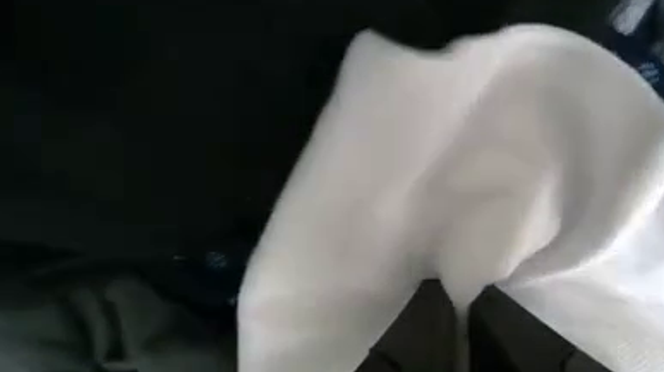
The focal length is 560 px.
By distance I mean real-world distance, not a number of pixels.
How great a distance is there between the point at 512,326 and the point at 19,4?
0.385 feet

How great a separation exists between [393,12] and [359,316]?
0.06m

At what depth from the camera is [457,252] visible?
0.340 feet

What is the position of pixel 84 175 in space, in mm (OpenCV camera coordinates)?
(-54, -2, 131)

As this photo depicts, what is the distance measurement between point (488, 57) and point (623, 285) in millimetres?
54

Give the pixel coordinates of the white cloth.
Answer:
(537, 222)

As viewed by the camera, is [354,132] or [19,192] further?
[19,192]

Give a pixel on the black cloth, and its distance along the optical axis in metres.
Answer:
(107, 50), 0.126 metres

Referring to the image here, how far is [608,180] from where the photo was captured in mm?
103

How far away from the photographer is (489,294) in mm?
92

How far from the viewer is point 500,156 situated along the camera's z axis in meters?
0.11

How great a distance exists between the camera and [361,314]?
11.0 cm

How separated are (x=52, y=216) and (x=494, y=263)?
97mm

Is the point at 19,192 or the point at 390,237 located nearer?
the point at 390,237

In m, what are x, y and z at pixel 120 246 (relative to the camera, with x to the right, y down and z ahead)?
(-0.046, 0.013, 0.129)

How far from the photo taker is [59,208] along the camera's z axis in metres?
0.13

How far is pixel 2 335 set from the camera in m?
0.13

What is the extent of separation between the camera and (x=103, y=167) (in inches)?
5.12
